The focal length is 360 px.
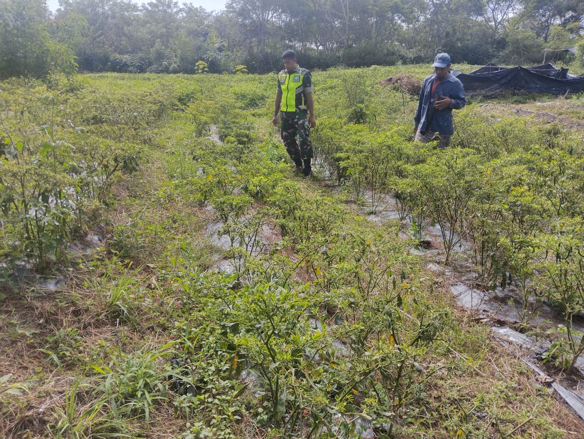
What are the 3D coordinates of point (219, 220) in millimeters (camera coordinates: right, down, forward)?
(-791, 10, 3875)

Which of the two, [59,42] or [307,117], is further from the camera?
[59,42]

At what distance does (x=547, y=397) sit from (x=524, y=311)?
71 cm

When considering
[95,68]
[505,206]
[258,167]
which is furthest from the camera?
[95,68]

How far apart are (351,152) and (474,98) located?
11610mm

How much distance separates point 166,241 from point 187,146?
3004mm

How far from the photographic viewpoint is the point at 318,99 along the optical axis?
948 centimetres

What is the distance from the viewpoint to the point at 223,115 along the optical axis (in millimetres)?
8305

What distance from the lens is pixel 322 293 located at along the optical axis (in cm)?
216

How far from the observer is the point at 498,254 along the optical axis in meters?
3.11

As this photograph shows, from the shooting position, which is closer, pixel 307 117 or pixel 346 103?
pixel 307 117

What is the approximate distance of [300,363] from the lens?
1.75 m

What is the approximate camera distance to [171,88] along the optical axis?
11953mm

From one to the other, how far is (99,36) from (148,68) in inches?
696

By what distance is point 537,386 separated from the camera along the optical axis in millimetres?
2012

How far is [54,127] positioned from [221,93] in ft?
25.5

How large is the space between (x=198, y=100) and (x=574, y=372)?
927 centimetres

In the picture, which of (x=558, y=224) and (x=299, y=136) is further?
(x=299, y=136)

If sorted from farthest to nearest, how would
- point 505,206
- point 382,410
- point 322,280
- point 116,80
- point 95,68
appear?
point 95,68 > point 116,80 > point 505,206 > point 322,280 > point 382,410

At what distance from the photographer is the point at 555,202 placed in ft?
9.24

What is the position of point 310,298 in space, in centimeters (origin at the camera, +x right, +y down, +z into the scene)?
(10, 43, 192)

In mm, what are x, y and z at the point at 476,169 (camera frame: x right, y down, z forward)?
(1718, -464, 3326)

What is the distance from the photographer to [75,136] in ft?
12.7
